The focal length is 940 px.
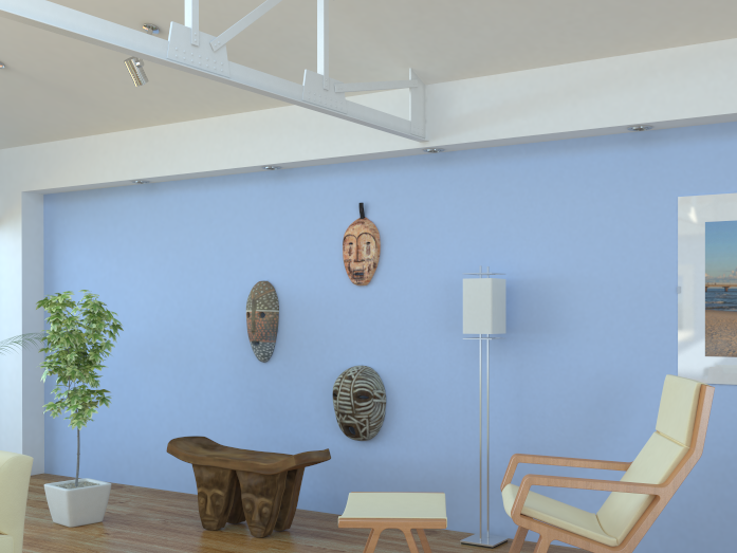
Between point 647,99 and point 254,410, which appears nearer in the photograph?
point 647,99

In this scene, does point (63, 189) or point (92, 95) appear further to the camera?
point (63, 189)

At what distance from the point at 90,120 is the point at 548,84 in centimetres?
337

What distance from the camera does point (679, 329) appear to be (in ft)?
15.4

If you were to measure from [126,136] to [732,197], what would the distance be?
412cm

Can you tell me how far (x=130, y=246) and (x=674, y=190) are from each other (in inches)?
156

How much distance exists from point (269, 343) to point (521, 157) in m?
2.07

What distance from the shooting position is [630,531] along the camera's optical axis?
375cm

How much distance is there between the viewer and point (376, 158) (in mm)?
5705

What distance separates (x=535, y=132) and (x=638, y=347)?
49.0 inches

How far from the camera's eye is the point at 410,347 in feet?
18.3

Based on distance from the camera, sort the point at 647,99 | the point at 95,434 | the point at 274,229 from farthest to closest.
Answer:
the point at 95,434
the point at 274,229
the point at 647,99

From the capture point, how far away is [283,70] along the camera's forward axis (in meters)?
5.51

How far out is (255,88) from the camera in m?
4.08

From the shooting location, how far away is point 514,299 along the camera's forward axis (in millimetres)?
5208

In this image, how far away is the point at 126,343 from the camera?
6930mm

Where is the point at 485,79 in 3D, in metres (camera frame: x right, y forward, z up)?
(0.64, 5.13, 1.07)

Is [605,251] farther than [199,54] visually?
Yes

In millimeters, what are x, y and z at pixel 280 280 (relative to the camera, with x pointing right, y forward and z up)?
(-572, 6141, -29)

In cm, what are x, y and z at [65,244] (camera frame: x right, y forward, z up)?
(-235, 734, 24)

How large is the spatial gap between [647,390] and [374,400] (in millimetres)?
1630

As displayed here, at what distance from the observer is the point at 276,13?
197 inches

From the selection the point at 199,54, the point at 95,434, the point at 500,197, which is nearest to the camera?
the point at 199,54
